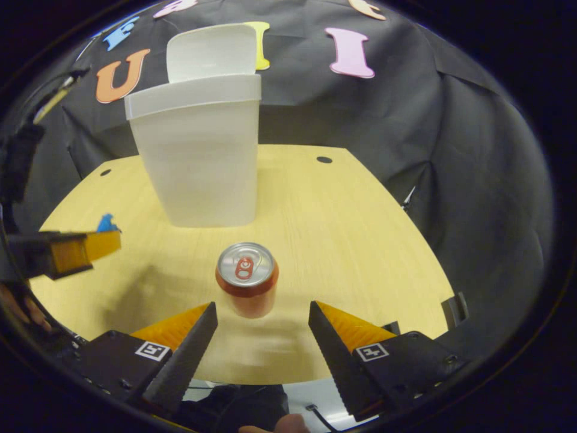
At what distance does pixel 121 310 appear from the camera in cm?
17.5

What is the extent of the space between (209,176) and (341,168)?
42.4 centimetres

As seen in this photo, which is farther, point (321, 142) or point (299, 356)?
point (321, 142)

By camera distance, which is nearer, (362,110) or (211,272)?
(211,272)

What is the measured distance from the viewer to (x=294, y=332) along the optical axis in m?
0.209

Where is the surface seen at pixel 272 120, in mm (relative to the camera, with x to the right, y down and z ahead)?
(-45, -377, 587)

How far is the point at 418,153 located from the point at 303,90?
53.2cm

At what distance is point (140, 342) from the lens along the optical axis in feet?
0.173

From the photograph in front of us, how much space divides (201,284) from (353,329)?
0.233 meters

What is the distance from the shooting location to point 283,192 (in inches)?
17.38

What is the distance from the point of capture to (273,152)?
24.06 inches

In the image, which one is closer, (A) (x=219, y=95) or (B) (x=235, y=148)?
(A) (x=219, y=95)

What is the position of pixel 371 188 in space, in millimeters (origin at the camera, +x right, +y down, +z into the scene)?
(230, -88, 491)

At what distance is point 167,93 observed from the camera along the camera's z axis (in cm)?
15.4

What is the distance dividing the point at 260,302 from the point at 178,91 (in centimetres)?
29.6

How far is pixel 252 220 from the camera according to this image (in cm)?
35.7

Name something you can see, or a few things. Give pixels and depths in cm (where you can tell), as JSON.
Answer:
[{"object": "table", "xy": [336, 228], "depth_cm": 36.4}, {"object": "tall white bin", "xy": [201, 156], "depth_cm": 23.8}, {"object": "red pop can", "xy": [247, 286], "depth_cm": 15.4}, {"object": "blue ball", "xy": [106, 222]}]

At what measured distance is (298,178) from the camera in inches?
19.45
